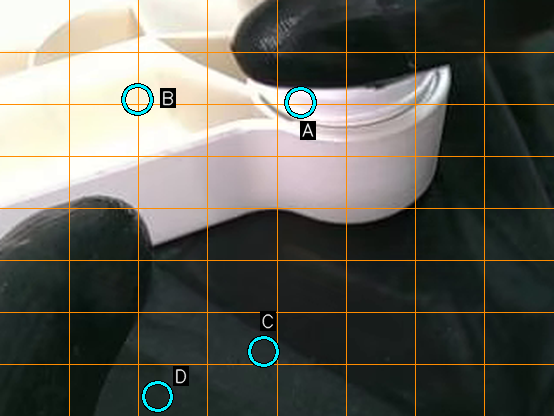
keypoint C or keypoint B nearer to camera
Keypoint C.
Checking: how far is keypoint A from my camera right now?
Approximately 0.171 meters.
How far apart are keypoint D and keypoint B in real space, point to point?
Approximately 0.086 meters.
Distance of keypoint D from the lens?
Approximately 0.162 meters.
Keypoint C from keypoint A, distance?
Approximately 0.060 meters.
